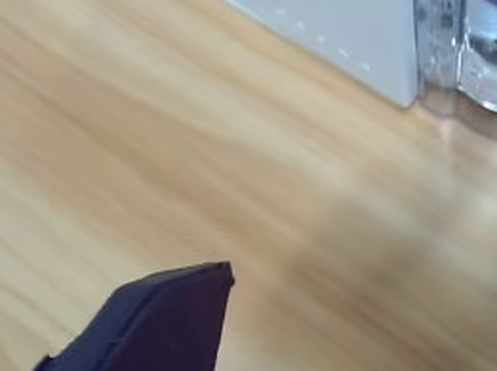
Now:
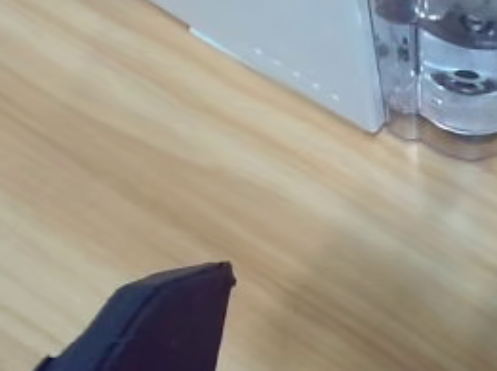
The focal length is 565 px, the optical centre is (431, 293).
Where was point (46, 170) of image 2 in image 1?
[49, 136]
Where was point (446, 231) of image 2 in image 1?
[481, 218]
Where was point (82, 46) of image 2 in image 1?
[89, 0]
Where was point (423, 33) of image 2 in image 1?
out of view
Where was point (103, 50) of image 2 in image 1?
[112, 5]
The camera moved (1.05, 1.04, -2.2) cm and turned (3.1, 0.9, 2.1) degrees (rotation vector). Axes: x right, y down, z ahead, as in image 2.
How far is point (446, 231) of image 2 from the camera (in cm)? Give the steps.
In image 1: (481, 218)
Lens distortion: small
Corrected for the turn = (481, 218) rotated by (-3.1, -0.9, -2.1) degrees = (470, 247)
Shift in x = 470 - 446 = 24 px
Pixels from centre = 470 - 431 = 39 px
Depth = (focal length * move right - pixels from centre * move ahead) / shift = (565 * 1.05 - 39 * (-2.2)) / 24 = (593.25 - (-85.8)) / 24 = 679.05 / 24 = 28.3 cm
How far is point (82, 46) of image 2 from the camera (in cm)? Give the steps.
In image 1: (89, 0)
Lens distortion: small
Corrected for the turn = (89, 0) rotated by (-3.1, -0.9, -2.1) degrees = (76, 48)
Shift in x = 76 - 82 = -6 px, too small to triangulate
Depth by eye: about 31.6 cm
